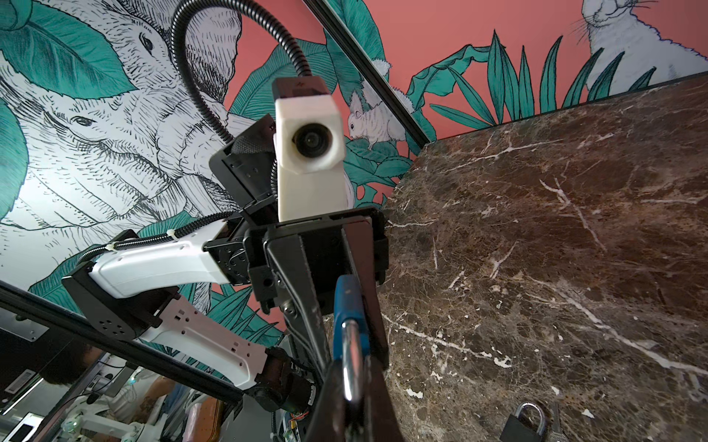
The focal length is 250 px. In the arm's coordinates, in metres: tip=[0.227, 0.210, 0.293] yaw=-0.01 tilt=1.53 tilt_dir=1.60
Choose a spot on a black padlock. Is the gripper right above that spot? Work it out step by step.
Black padlock: pixel (512, 427)
Spot straight below the gripper: below the image
Gap right in the image ≈ -0.014 m
Gap up in the image ≈ 0.072 m
Image right, in the arm's axes = (cos(yaw), sin(yaw)) = (cos(-0.01), sin(-0.01)) = (1.000, -0.010)
Image up, in the arm's axes = (-sin(yaw), cos(yaw)) = (0.010, 1.000)
Move = gap right × image right + gap up × image up = -0.014 × (1.000, -0.010) + 0.072 × (0.010, 1.000) = (-0.013, 0.072) m
Target = tip + move = (0.227, 0.210) + (-0.013, 0.072) = (0.214, 0.282) m
Length of the move = √((-0.013)² + 0.072²) = 0.073 m
Lined up (within 0.02 m)? 0.073 ≥ 0.02, so no
